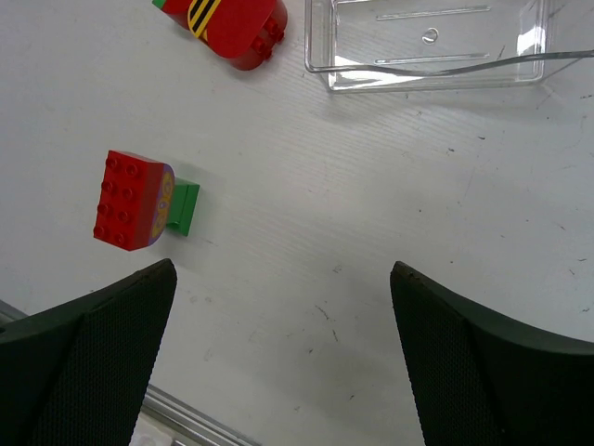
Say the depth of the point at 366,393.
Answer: Somewhere near 30.4 cm.
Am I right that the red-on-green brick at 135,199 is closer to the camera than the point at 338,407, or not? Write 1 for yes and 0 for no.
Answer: 1
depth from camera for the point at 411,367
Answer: About 12.2 cm from the camera.
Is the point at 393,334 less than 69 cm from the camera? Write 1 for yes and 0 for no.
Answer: 1
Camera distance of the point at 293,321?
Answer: 31.1 cm or so.
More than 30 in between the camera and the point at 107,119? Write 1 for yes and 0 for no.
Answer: 0
